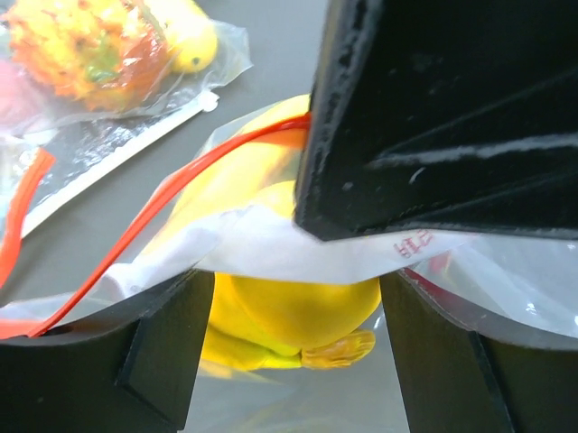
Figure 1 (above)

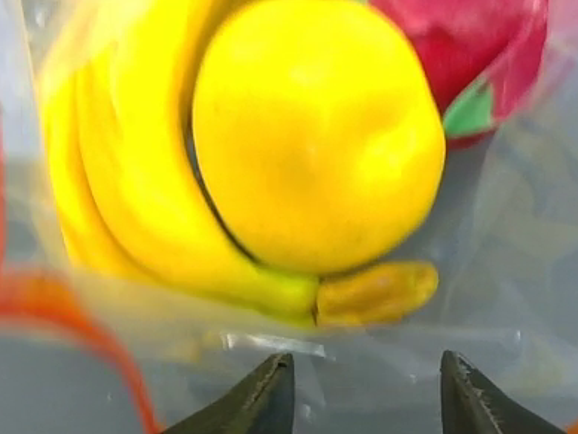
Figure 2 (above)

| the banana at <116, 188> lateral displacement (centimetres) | left by 7.3 |
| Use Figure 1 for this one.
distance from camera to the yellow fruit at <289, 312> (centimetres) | 14.2 |
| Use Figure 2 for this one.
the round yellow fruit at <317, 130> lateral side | left |
